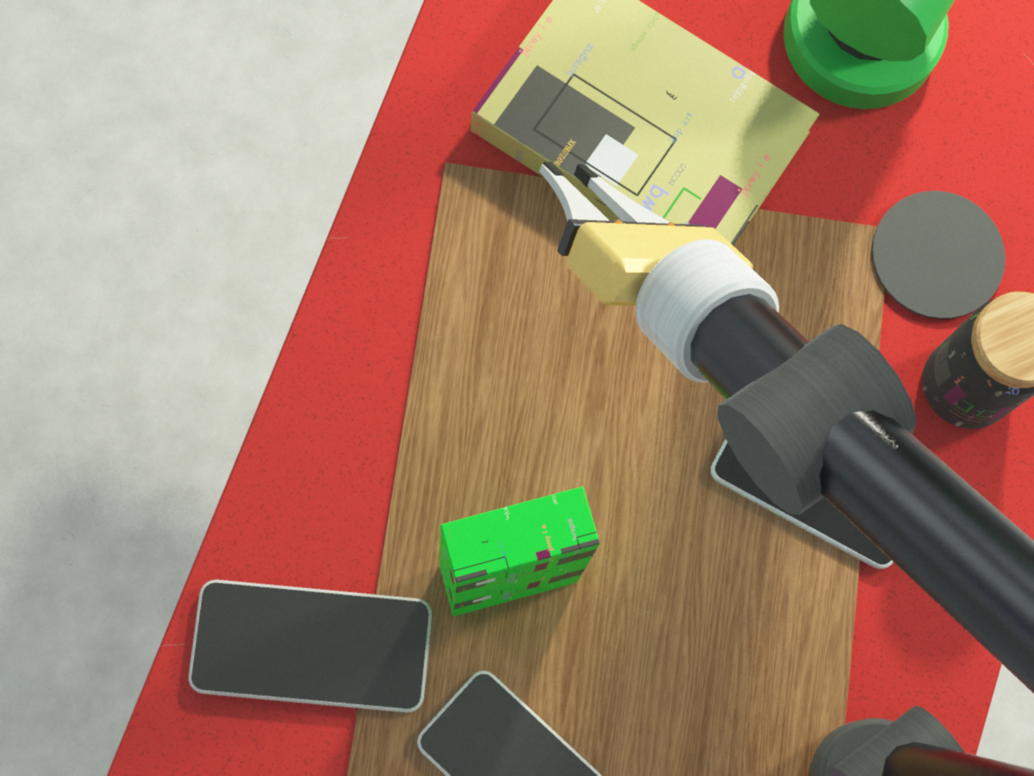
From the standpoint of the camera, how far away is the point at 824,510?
1220 millimetres

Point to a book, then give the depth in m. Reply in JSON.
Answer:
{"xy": [644, 114], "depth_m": 1.258}

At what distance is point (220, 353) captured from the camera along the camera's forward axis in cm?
210.2

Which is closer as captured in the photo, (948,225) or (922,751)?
(922,751)

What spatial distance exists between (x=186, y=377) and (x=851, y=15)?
1.12 meters

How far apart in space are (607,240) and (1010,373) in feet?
1.28

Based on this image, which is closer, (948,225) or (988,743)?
(948,225)

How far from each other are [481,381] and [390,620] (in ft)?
0.60

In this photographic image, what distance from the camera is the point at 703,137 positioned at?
125.6cm

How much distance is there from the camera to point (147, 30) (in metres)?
2.20

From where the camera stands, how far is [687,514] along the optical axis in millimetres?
1224

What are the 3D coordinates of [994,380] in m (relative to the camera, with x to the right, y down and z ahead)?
(0.314, -0.005, 1.143)

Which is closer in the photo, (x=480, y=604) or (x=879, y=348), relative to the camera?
(x=480, y=604)

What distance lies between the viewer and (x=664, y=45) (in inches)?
50.09

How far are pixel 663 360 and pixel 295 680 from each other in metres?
0.34

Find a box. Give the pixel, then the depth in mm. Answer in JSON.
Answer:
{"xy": [516, 550], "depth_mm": 1039}

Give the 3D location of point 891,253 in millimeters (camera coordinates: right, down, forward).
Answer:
(274, -99, 1274)

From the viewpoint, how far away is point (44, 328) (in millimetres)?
2100

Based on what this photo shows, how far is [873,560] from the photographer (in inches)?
47.77
